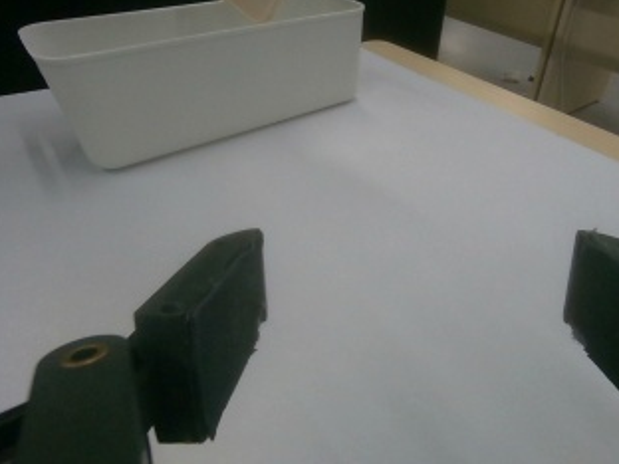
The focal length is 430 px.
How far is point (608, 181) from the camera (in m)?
0.36
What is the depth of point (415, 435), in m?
0.20
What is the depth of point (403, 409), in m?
0.20
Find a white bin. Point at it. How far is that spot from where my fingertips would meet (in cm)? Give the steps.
Where the fingertips would meet: at (410, 250), depth: about 11.2 cm
White bin: at (171, 78), depth: about 33.4 cm
Ahead = object depth - fingertip depth = 33.4 - 11.2 = 22.2 cm
Right of the fingertips: about -16.8 cm
Down from the fingertips: about -12.1 cm
Straight-line distance = sqrt(ahead^2 + right^2 + down^2) = sqrt(22.2^2 + (-16.8)^2 + (-12.1)^2) = 30.4 cm
